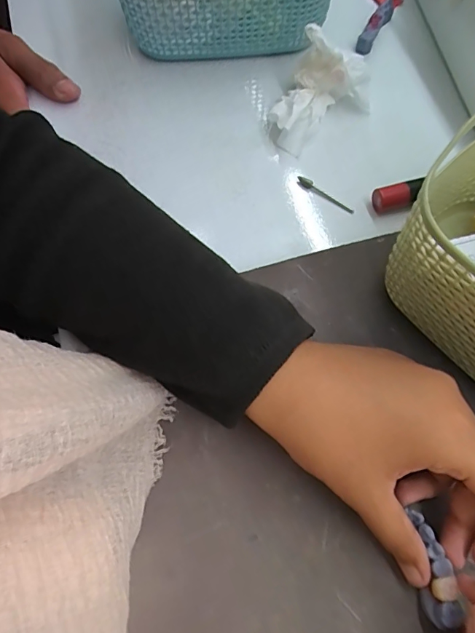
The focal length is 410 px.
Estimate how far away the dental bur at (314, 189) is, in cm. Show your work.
Opposite edges: (297, 180), (353, 210)
True size ≈ 4.3 cm
Apparent size = √((353 - 297)² + (210 - 180)²) = 64 px
Depth = focal length × true size / apparent size = 410 × 4.3 / 64 = 27.5 cm
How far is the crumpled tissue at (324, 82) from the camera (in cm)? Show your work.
Opposite edges: (342, 50), (297, 157)
True size ≈ 8.1 cm
Apparent size = √((342 - 297)² + (157 - 50)²) = 116 px
Depth = focal length × true size / apparent size = 410 × 8.1 / 116 = 28.6 cm
